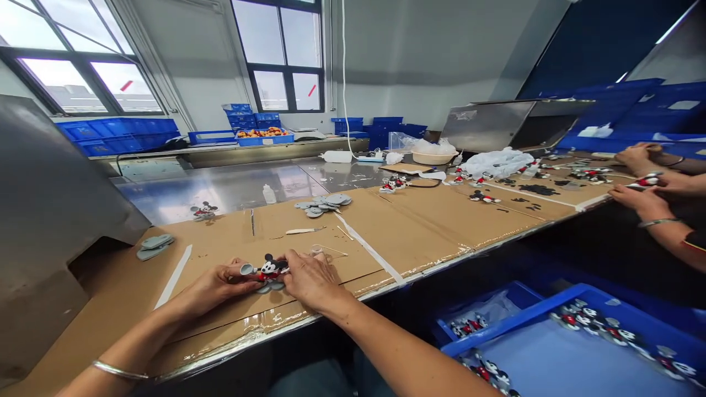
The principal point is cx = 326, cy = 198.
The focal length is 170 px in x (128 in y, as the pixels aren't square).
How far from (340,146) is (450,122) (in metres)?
0.775

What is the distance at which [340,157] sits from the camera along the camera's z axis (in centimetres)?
107.4

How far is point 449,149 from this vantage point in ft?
3.182

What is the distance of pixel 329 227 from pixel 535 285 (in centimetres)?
130.9

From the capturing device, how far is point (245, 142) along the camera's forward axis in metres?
1.168

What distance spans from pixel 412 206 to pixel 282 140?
3.456 ft

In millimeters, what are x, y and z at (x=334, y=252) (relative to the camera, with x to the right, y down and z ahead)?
(17, 152, 367)

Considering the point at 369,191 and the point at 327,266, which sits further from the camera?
the point at 369,191

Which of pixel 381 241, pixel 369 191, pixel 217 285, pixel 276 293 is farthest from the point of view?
pixel 369 191

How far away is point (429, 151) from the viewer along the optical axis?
37.28 inches

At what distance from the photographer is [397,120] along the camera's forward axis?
3295 millimetres

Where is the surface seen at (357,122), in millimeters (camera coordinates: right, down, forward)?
(553, -1810, 3077)

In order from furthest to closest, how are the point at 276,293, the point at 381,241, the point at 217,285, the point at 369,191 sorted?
the point at 369,191 > the point at 381,241 > the point at 276,293 > the point at 217,285

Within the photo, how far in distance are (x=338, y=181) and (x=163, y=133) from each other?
133.4 centimetres

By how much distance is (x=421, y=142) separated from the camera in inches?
38.61

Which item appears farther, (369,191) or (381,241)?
(369,191)

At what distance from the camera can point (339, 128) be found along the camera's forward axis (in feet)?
10.712

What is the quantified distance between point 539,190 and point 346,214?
30.23 inches

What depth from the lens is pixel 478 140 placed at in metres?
0.964

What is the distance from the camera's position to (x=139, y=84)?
3204 millimetres

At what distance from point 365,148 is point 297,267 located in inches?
60.32

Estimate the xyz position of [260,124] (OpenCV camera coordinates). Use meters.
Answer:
(-1.015, -1.502, 2.637)
